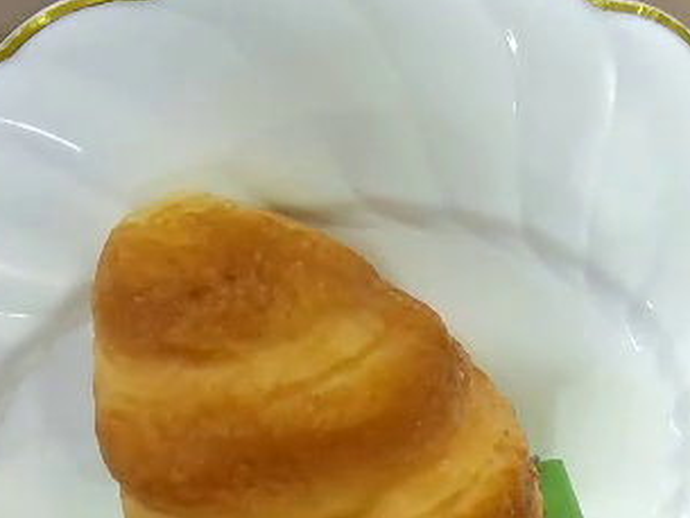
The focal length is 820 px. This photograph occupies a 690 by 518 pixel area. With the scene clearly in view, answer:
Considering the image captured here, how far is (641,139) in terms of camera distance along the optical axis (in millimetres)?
114

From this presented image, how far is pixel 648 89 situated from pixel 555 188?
0.020 meters

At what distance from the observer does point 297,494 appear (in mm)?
94

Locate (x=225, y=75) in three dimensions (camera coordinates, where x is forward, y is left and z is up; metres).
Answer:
(0.103, 0.015, 0.024)

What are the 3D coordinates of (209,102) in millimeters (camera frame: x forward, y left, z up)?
(104, 17, 20)

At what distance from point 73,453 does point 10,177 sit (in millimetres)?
51

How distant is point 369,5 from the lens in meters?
0.100

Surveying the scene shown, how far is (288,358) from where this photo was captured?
0.309 feet

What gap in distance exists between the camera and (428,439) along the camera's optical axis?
10.0 cm

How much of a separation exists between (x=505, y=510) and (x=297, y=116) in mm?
59

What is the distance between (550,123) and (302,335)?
4.7 cm

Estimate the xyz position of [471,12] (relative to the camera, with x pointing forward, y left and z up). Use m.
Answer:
(0.102, -0.016, 0.032)

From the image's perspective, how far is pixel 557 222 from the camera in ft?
0.395

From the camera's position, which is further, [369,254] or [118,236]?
[369,254]

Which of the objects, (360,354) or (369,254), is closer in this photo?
(360,354)

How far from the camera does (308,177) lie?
113 millimetres

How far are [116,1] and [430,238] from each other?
56 mm

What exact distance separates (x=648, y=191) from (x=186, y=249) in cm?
6.9

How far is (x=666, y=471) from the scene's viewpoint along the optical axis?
14.8 centimetres

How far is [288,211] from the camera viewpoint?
0.379ft

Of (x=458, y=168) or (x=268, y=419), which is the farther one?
(x=458, y=168)
